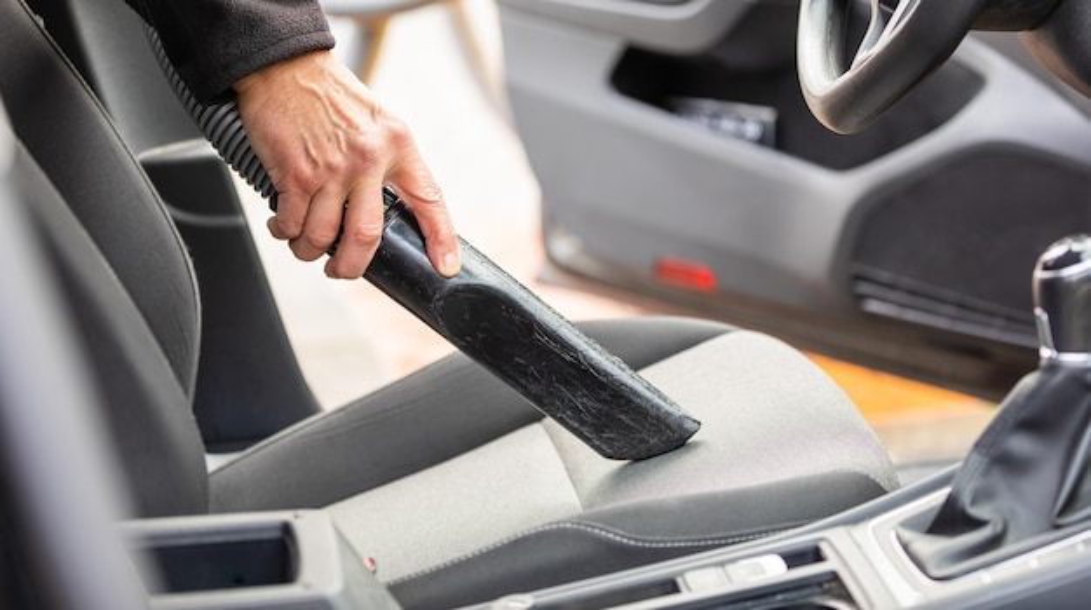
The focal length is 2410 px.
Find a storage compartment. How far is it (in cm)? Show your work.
Pixel: (225, 563)
Edge pixels: (154, 569), (291, 556)
Size in the image = √((291 − 154)² + (569 − 556)²) = 138 px
True size ≈ 7.5 cm
Depth = focal length × true size ÷ size in the image = 2410 × 7.5 ÷ 138 = 131.0 cm
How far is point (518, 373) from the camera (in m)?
1.554
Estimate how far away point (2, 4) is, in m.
1.505
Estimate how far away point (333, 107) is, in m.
1.494
